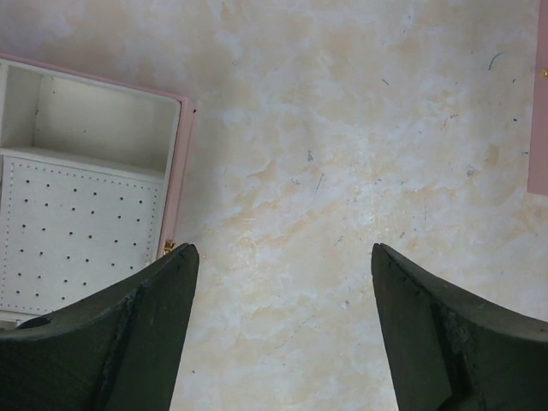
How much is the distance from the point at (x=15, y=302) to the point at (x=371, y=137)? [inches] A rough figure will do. 12
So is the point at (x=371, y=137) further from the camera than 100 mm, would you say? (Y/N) Y
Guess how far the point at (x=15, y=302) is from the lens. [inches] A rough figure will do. 10
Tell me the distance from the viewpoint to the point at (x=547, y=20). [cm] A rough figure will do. 31
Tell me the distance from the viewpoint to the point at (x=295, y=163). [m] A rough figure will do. 0.32
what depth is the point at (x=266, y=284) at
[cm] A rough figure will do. 34
